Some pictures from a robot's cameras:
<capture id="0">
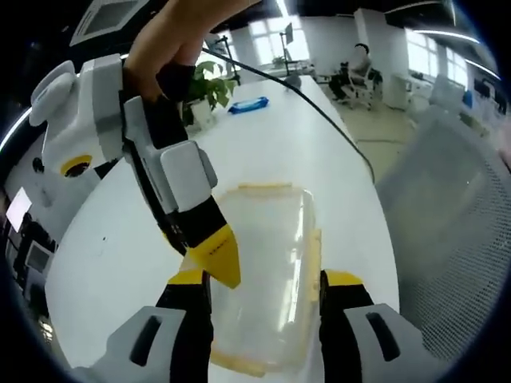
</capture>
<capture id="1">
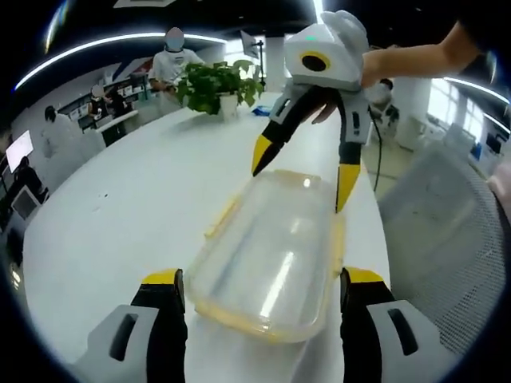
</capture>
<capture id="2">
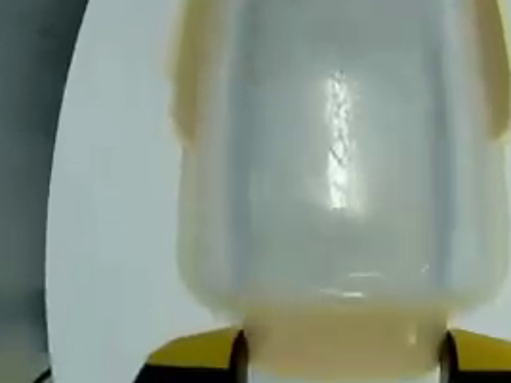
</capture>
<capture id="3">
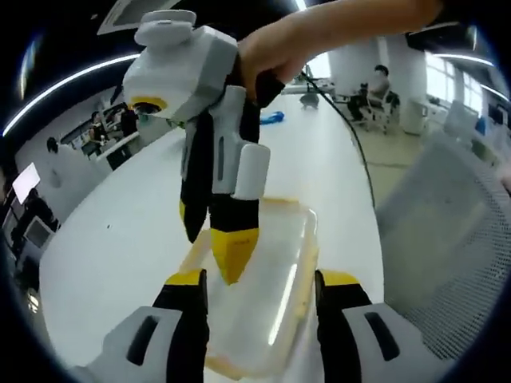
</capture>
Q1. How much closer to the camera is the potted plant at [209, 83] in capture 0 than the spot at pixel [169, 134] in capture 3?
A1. 487 millimeters.

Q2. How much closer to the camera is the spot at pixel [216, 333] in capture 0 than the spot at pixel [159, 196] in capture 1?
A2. 160 millimeters.

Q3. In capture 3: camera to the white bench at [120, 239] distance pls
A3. 274 millimeters.

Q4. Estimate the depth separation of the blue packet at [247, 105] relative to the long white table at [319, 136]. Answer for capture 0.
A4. 275 millimeters.

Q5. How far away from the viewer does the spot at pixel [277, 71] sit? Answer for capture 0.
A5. 2906 millimeters.

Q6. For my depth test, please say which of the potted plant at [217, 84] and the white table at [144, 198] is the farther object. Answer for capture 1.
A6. The potted plant.

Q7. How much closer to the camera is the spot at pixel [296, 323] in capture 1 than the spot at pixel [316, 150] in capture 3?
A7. 312 millimeters.

